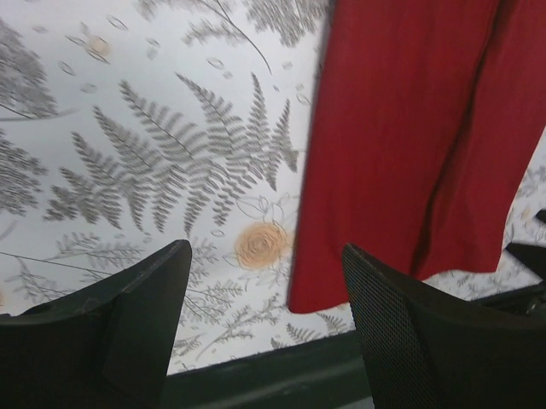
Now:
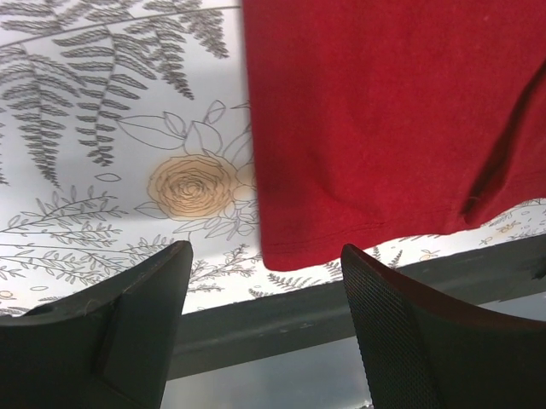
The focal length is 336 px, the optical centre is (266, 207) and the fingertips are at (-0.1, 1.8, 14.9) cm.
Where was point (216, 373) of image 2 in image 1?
out of view
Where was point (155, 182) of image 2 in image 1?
[241, 239]
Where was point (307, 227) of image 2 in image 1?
[319, 278]
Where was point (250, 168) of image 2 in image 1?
[293, 235]
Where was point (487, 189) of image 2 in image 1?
[422, 257]
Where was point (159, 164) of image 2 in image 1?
[248, 228]
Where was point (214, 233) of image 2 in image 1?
[262, 282]
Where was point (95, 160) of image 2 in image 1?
[215, 221]
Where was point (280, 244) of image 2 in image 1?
[302, 288]
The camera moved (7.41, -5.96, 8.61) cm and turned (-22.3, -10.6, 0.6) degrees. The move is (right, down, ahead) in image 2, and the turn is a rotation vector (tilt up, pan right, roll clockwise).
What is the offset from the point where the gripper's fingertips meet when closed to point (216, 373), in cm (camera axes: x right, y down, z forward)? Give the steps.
In image 1: out of view, so can't triangulate
Depth ≈ 33.3 cm
Right of the camera ≈ -5.0 cm
Down from the camera ≈ 16.6 cm
From the fingertips = (right, down, depth) - fingertips = (-5.0, 16.6, 33.3) - (-0.1, 1.8, 14.9) = (-4.9, 14.8, 18.4) cm
Between the fingers? no
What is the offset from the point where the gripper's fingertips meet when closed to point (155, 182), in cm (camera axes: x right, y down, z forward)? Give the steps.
In image 1: (241, 239)
Lens distortion: small
Without the rotation = (241, 239) rotated by (22.3, 10.6, -0.6) degrees = (304, 105)
Parallax in x = 304 - 155 = 149 px
Pixels from centre = 304 - 266 = 38 px
Depth = (focal length · move right - pixels from centre · move ahead) / parallax = (336 · 7.41 - 38 · 8.61) / 149 = (2489.76 - 327.18) / 149 = 2162.58 / 149 = 14.5 cm
Right of the camera = (x - centre x) · depth / focal length = (155 - 266) · 14.5 / 336 = -4.8 cm
Down from the camera = (y - centre y) · depth / focal length = (182 - 207) · 14.5 / 336 = -1.1 cm
From the fingertips = (right, down, depth) - fingertips = (-4.8, -1.1, 14.5) - (-0.1, 1.8, 14.9) = (-4.7, -2.9, -0.4) cm
Between the fingers? no
